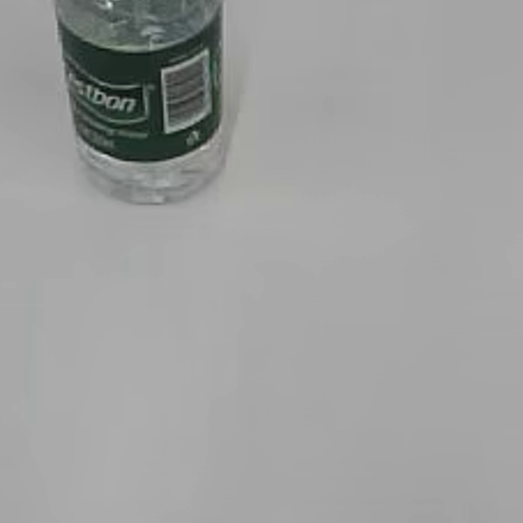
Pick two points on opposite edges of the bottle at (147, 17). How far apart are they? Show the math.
True size ≈ 5.7 cm
Endpoints: (57, 24), (222, 12)
Size in pixels = sqrt((222 - 57)^2 + (24 - 12)^2) = 165 px
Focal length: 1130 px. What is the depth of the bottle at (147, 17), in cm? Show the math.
Distance = focal length * true size / size in pixels = 1130 * 5.7 / 165 = 39.0 cm
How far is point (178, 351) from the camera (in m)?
0.411
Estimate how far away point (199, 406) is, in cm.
39.6
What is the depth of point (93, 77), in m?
0.402
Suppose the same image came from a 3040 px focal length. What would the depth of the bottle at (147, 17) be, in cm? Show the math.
Distance = focal length * true size / size in pixels = 3040 * 5.7 / 165 = 105.0 cm
